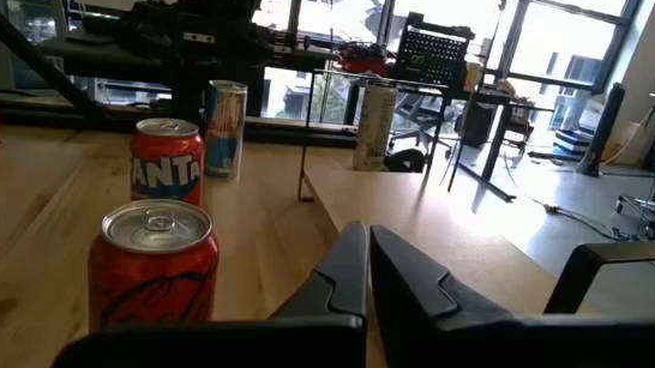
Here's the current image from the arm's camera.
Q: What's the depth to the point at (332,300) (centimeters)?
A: 6.3 centimeters.
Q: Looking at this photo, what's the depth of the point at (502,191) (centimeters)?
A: 323.4 centimeters.
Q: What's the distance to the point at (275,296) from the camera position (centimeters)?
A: 36.2 centimeters.
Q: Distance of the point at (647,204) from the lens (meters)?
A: 3.006 meters.
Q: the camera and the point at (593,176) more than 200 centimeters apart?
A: Yes.
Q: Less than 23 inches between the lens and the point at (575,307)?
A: Yes.
